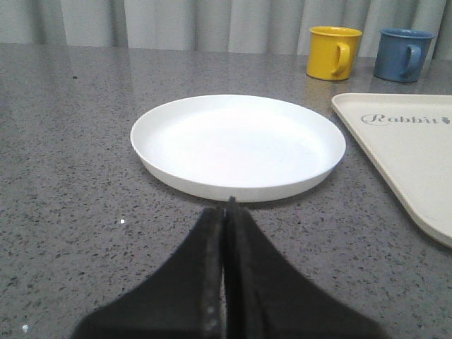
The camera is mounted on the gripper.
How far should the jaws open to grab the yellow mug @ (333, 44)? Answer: It measures about 6.5 cm.
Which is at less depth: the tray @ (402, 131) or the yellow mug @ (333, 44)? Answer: The tray is closest.
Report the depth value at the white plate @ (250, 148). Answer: I'd say 32.1 cm.
